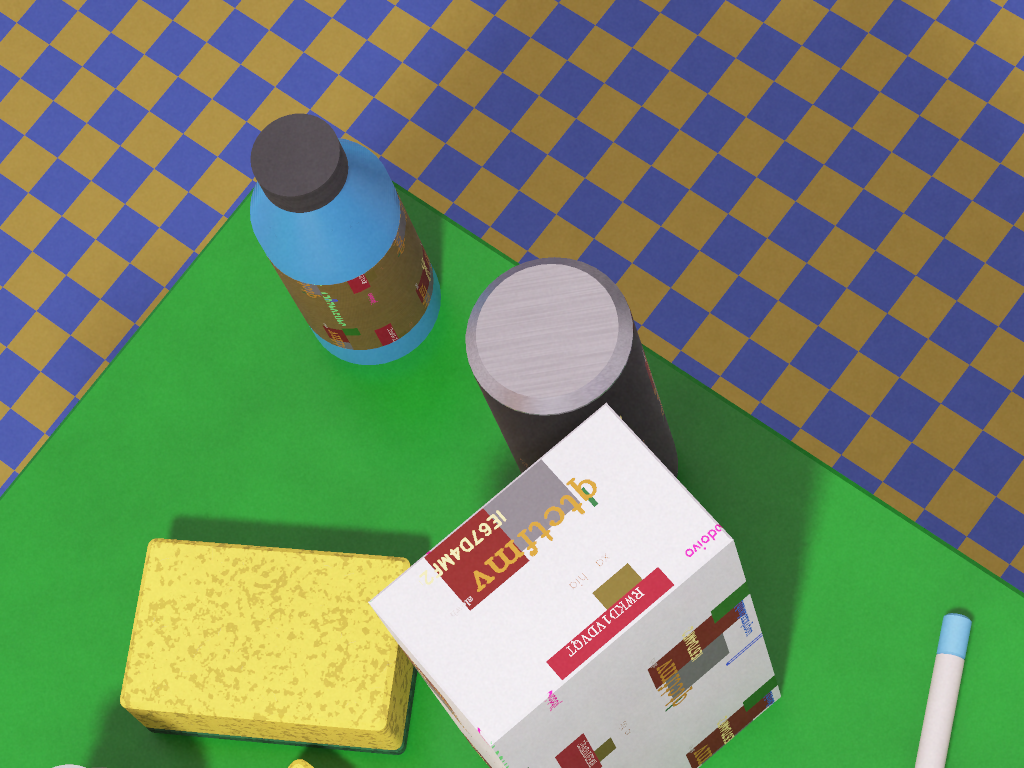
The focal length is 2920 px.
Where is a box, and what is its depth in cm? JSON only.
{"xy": [587, 616], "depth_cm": 83.2}
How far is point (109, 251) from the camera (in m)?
2.140
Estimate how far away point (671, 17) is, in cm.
213.3
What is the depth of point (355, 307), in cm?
101.3
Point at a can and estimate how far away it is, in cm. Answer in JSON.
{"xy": [561, 358], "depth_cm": 90.5}
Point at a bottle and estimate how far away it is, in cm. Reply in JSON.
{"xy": [341, 241], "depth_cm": 97.6}
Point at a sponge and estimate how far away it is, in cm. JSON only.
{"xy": [268, 648], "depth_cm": 99.1}
